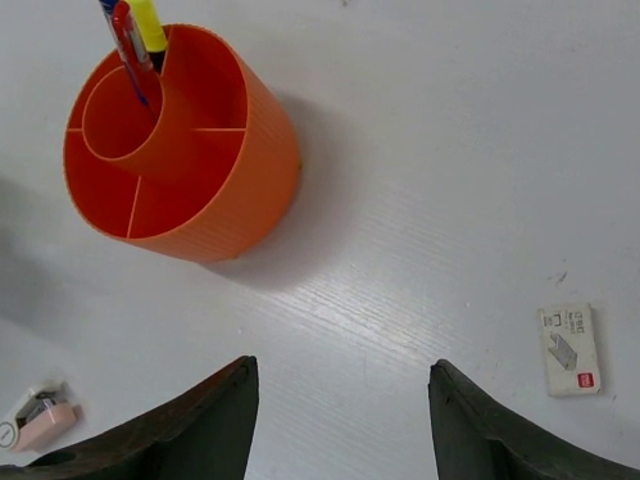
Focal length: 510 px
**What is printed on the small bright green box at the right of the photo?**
The small box at the right is not green but mostly white, with dark printing and a red mark.

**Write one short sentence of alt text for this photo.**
A robot gripper hovers over a pale surface with an orange pen holder, a small printed box and a small pink and white item.

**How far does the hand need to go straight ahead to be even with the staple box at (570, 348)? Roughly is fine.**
Approx. 0.09 meters

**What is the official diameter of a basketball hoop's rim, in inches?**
18 inches

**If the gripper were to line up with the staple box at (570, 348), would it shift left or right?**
Right

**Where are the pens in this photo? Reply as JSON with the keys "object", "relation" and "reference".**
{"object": "pens", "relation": "in", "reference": "round divided holder"}

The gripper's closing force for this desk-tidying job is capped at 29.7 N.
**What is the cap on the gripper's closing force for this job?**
The closing force is capped at 29.7 N.

